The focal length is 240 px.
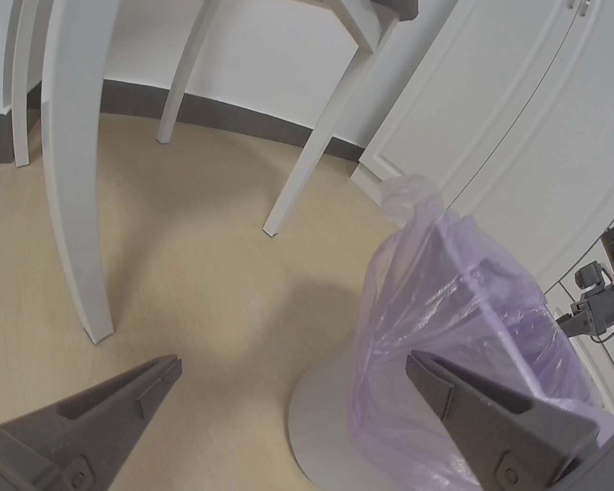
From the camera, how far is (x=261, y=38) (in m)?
0.577

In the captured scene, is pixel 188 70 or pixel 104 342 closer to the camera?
pixel 104 342

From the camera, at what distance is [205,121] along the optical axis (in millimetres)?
684

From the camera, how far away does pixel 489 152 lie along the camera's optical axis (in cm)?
62.0

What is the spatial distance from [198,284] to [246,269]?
0.272 ft

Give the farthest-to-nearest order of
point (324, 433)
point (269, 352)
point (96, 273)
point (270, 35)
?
point (270, 35), point (269, 352), point (324, 433), point (96, 273)

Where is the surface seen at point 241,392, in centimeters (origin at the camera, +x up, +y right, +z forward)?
(-16.1, -6.9, 23.5)

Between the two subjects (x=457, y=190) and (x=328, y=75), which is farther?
(x=328, y=75)

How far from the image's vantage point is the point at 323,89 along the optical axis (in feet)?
2.754

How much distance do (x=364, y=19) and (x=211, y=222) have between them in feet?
1.217

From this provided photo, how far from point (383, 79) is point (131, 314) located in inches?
48.04

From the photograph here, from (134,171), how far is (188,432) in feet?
1.462

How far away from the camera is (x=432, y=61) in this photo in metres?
0.684

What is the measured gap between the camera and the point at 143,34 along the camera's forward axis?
0.398 metres

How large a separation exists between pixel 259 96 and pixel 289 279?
66.1 cm

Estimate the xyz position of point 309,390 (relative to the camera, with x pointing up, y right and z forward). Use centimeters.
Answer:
(-15.1, 0.4, 23.2)

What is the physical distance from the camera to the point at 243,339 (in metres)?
0.284

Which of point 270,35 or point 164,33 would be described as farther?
point 270,35

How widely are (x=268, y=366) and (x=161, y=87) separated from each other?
0.735m

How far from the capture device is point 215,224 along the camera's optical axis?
40.5cm

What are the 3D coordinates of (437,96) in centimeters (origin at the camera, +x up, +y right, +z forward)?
(50.6, 45.9, 70.1)

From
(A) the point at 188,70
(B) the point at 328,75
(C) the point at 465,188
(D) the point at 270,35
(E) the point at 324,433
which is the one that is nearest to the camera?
(E) the point at 324,433

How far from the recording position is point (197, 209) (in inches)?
16.14
